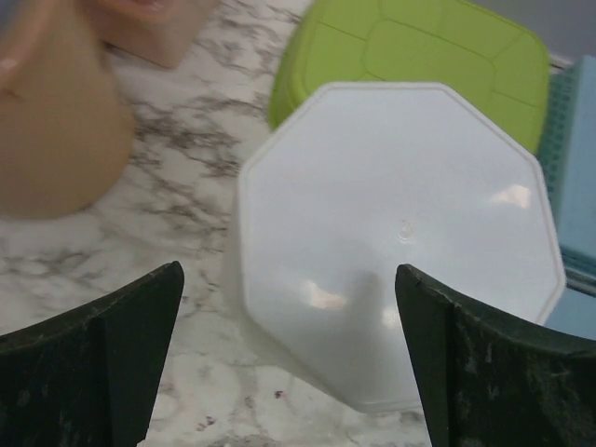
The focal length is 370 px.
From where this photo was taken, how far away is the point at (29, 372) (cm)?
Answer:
around 7.0 cm
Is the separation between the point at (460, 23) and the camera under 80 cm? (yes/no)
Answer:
yes
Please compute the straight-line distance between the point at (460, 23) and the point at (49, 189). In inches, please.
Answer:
around 20.1 in
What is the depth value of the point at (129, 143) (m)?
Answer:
around 0.425 m
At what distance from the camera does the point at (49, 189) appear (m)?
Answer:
around 0.344 m
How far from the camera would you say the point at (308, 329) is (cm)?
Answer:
around 16.3 cm
